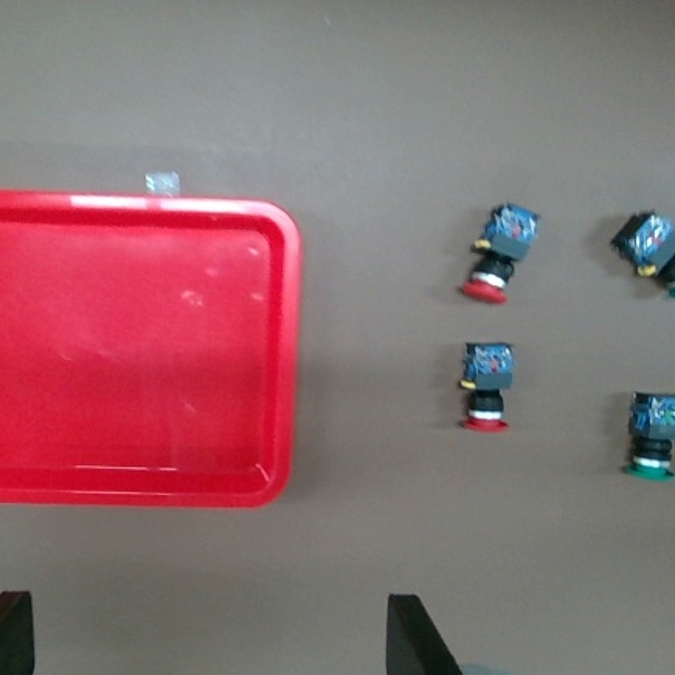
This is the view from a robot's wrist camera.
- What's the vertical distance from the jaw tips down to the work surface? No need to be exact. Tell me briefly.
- The drop is 15 inches.
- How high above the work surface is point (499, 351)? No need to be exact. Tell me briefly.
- Its height is 1 inch.
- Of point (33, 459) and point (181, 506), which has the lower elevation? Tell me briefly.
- Point (33, 459) is lower.
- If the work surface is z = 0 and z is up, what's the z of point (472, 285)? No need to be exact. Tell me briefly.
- It's 1 inch up.
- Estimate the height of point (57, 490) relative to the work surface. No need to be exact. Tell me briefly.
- It's 1 inch up.
